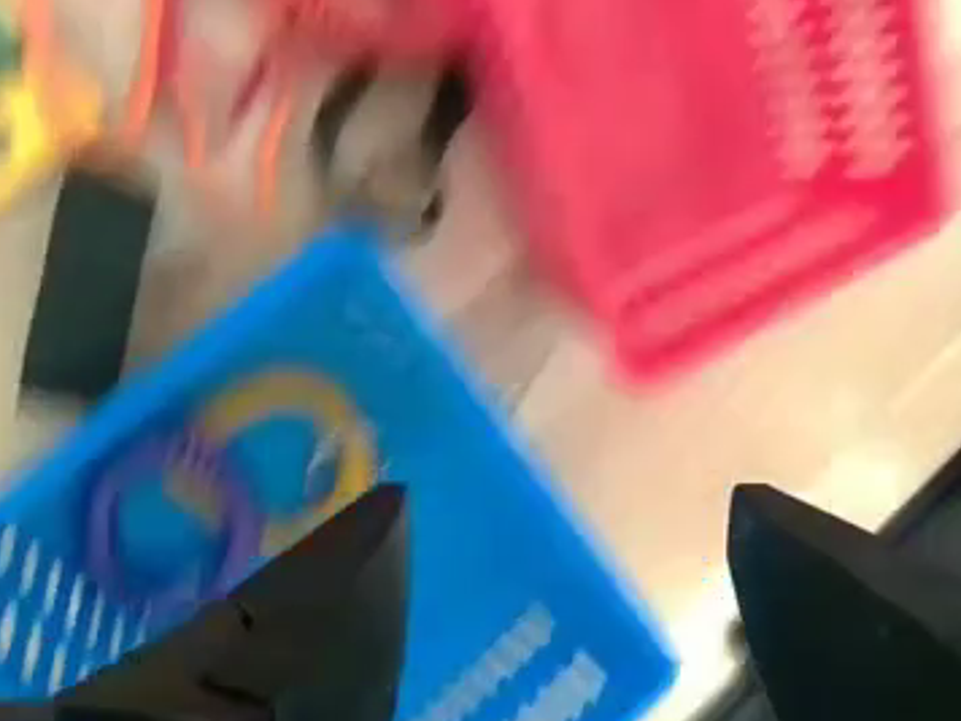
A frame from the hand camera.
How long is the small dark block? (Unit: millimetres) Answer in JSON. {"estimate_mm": 54}
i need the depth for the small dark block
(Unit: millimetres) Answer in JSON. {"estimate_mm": 191}
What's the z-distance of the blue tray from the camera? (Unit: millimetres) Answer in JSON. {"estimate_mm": 264}
